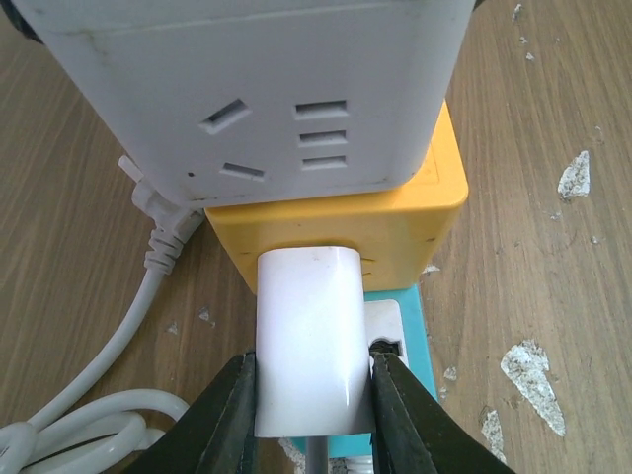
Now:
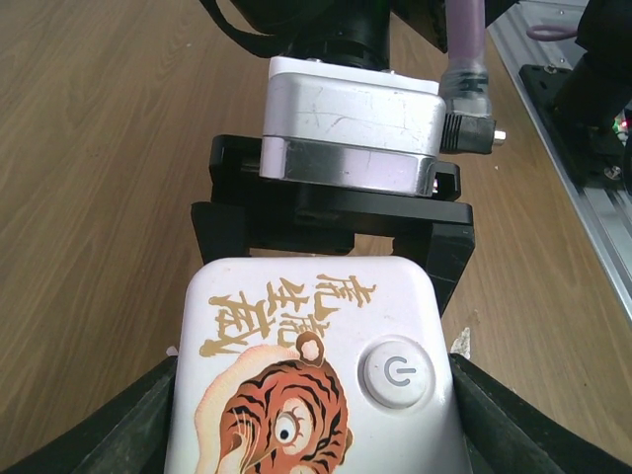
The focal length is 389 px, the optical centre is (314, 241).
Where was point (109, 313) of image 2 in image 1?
[106, 176]
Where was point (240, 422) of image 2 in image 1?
moved
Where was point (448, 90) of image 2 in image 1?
moved
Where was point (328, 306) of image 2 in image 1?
moved
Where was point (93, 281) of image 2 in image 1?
[86, 143]
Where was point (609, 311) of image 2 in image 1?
out of view
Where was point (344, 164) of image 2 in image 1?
moved
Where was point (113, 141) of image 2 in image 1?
out of view
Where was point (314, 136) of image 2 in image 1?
moved
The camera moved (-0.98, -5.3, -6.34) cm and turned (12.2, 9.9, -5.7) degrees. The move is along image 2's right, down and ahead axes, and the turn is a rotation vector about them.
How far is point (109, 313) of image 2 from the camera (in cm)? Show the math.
In image 1: (106, 176)
Lens distortion: small
With the camera's turn undone = (106, 176) rotated by (-12.2, -9.9, 5.7) degrees = (20, 231)
Shift in x = 20 - 109 = -89 px
Pixels from centre = 20 - 314 = -294 px
Depth = (focal length * move right - pixels from centre * move ahead) / shift = (389 * (-0.98) - (-294) * (-6.34)) / (-89) = (-381.22 - 1863.96) / (-89) = -2245.18 / (-89) = 25.2 cm
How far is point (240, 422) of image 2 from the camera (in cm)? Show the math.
In image 1: it moved, so can't triangulate
Estimated depth: about 7.0 cm
